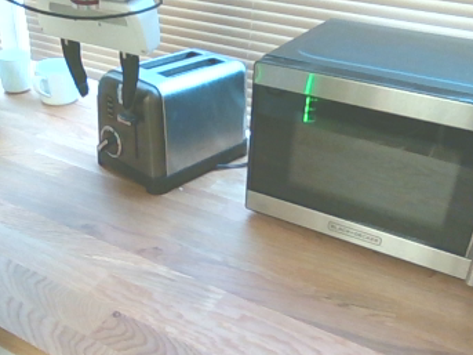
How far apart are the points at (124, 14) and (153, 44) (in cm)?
5.5
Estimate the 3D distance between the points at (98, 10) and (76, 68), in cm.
12.1
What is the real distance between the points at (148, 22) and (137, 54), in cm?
6.7
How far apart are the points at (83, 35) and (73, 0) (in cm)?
5.5
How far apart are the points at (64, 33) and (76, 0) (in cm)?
7.8
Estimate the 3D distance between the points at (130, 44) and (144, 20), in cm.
4.7
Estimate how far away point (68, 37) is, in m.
0.82
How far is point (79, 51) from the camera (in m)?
0.83
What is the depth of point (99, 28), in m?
0.77
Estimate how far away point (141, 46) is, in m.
0.74
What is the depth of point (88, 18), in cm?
76.8
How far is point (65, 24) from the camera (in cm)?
79.7
